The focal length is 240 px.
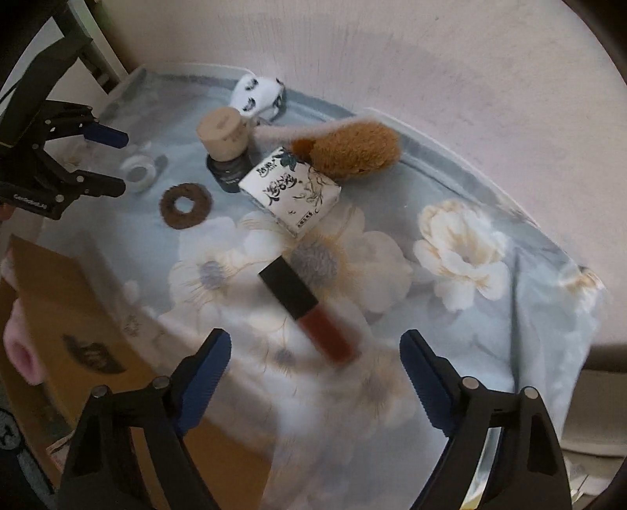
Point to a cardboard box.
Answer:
[67,314]

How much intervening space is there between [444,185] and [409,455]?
0.693 feet

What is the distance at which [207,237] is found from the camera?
6.51 inches

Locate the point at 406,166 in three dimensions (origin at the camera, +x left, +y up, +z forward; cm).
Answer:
(-7.9, 7.9, 17.4)

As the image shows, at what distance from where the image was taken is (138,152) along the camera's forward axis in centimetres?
19.0

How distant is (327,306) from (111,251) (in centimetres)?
20.0

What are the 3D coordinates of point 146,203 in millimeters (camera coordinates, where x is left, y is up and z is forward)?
(147, 53, 175)

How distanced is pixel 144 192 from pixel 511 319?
0.34 meters

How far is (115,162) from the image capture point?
0.19 m

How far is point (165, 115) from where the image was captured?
0.651ft

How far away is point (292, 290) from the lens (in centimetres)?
14.7

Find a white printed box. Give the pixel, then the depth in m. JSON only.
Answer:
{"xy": [290, 192], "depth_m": 0.152}

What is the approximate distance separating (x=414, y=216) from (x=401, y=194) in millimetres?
20

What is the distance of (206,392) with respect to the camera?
0.250 feet

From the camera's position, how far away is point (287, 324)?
15.1cm

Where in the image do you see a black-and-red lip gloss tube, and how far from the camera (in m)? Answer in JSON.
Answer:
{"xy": [306, 310], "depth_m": 0.145}

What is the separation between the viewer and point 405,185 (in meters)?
0.17
